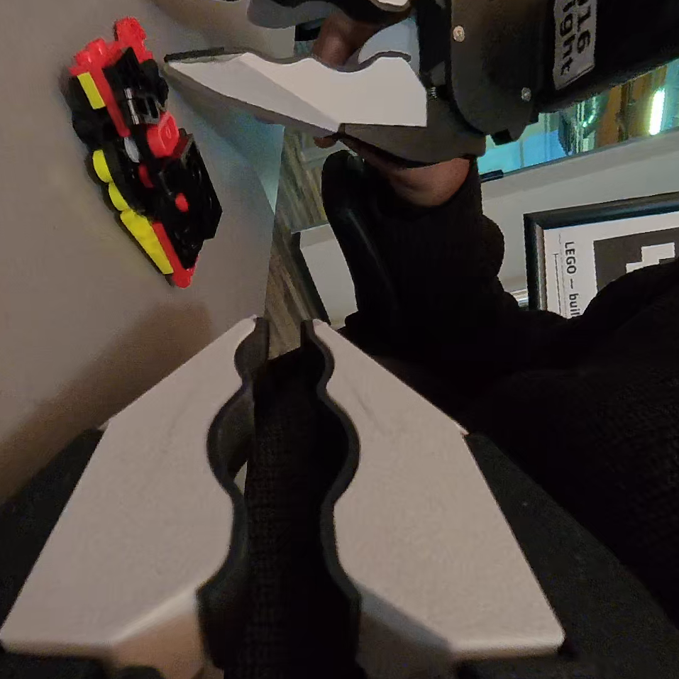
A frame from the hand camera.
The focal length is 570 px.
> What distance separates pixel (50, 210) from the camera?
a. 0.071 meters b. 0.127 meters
b
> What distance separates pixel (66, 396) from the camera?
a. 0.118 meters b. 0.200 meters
a
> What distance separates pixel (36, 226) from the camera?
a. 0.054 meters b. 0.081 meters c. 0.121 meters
c
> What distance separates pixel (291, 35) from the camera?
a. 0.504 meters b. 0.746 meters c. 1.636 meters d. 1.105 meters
a
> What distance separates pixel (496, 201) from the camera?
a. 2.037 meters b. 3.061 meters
b
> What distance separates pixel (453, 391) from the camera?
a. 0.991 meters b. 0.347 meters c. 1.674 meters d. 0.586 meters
b
